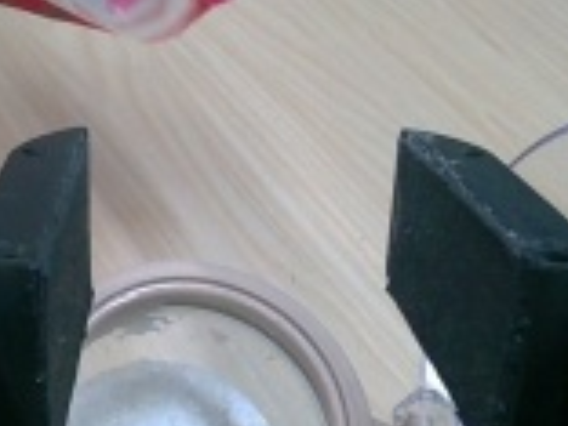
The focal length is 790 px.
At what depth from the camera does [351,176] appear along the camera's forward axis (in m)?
0.38

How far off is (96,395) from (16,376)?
0.11 meters

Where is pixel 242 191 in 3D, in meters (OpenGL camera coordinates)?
(-0.019, 0.010, -0.352)

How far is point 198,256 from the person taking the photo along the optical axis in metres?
0.32

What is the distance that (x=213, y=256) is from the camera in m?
0.32

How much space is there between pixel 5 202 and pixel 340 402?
123 mm

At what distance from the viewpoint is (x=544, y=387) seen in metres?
0.08

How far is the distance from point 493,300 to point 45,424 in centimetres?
4.5

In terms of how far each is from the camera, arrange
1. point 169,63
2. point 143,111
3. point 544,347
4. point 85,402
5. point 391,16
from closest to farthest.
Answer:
point 544,347
point 85,402
point 143,111
point 169,63
point 391,16

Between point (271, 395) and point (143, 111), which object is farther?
point (143, 111)

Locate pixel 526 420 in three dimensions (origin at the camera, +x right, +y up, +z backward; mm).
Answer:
(22, -19, -81)

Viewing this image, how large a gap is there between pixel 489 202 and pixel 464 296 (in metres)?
0.01

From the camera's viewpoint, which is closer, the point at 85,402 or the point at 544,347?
the point at 544,347

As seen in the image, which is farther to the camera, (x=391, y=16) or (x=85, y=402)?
(x=391, y=16)

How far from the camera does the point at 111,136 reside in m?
0.35

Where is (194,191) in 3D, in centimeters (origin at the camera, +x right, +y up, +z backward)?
(-4.0, 1.0, -34.4)

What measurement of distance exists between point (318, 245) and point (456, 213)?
25.7cm

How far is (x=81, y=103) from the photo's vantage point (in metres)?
0.36

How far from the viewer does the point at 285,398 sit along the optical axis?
7.62 inches

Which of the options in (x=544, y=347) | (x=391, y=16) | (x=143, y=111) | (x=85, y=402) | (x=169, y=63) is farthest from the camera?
(x=391, y=16)

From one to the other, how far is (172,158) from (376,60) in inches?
6.00

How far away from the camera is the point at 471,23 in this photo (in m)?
0.50

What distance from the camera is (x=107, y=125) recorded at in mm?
357
